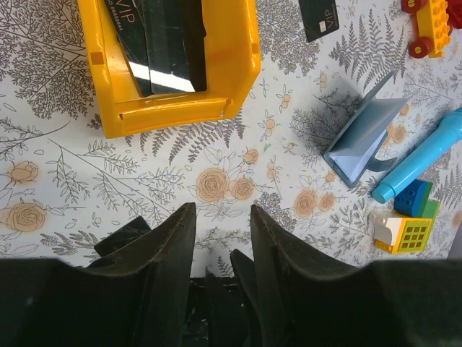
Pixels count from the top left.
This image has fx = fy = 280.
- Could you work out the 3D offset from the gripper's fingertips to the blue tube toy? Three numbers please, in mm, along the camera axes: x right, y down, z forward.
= (322, -50, 297)
